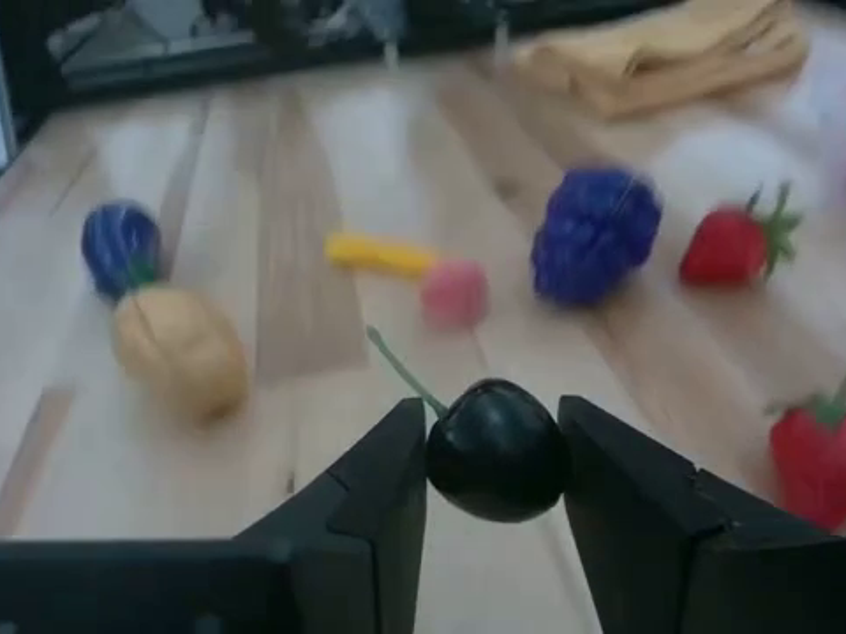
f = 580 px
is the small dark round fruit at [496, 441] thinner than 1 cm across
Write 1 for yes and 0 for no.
0
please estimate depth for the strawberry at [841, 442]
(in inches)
6.1 in
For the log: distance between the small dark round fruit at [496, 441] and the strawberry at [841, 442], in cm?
11.8 cm
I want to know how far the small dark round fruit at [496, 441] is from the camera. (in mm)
92 mm
